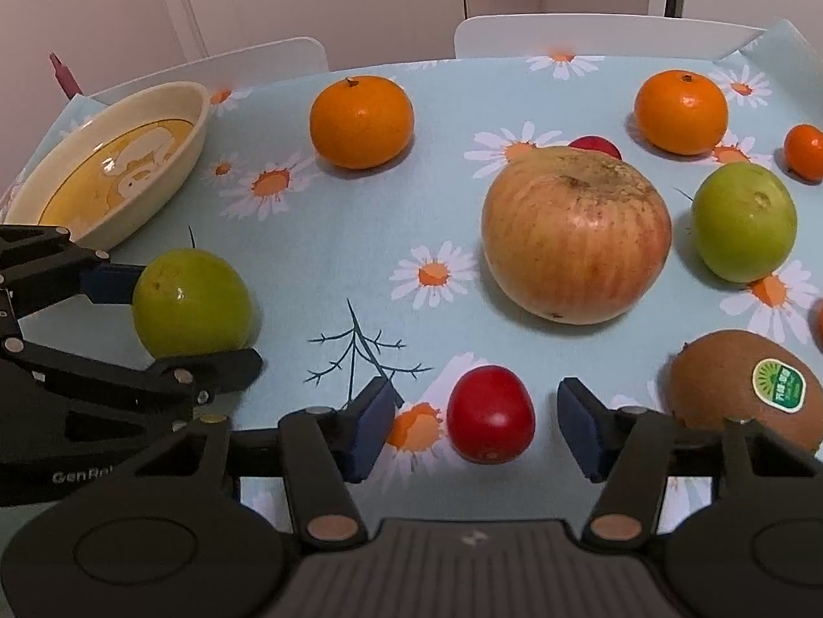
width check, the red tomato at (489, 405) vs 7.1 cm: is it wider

nope

